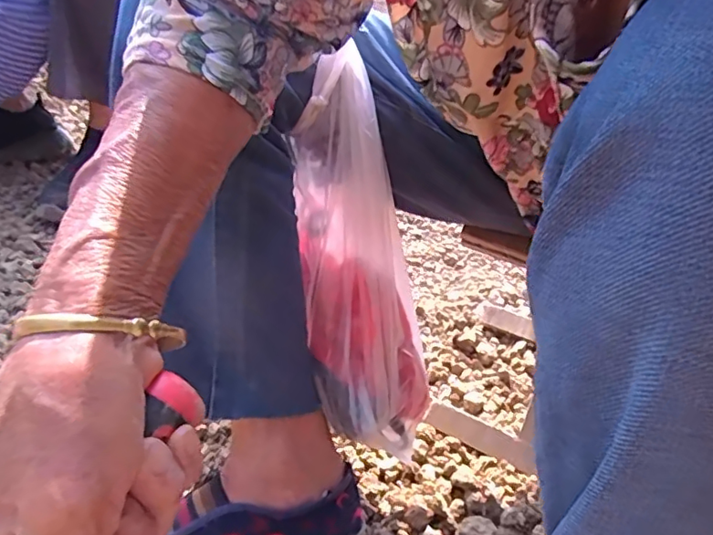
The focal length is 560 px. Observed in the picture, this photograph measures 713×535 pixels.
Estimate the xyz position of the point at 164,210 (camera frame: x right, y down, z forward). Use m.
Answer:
(-0.081, -0.024, 0.236)

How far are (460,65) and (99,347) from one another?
187 mm

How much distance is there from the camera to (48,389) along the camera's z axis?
174 millimetres

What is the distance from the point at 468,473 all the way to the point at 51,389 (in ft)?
1.45

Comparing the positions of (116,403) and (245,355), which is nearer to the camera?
(116,403)

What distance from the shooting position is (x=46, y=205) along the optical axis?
865 millimetres

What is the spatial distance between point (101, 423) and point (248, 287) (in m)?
0.21

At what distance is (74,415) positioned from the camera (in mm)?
174

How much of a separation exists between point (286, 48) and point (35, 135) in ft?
3.81

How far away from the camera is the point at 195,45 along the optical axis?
0.26 m

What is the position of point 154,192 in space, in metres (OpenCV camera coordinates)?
(-0.084, -0.031, 0.231)

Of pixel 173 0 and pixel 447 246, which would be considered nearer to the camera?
pixel 173 0

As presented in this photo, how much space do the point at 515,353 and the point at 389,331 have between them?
0.34 m

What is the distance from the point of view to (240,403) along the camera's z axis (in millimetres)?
410

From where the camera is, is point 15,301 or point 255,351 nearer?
point 255,351

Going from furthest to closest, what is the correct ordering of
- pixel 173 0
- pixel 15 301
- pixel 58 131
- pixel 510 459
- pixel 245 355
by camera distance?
pixel 58 131 > pixel 15 301 > pixel 510 459 > pixel 245 355 > pixel 173 0

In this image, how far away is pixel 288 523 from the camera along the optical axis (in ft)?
1.38

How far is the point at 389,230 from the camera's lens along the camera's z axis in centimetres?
42.1

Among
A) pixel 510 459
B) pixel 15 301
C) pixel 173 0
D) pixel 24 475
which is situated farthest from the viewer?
pixel 15 301

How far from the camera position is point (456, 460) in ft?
1.81

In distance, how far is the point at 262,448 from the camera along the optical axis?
16.46 inches

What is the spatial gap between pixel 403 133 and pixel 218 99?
20.1 centimetres

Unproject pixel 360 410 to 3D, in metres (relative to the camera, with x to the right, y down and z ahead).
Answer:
(0.003, 0.112, 0.439)
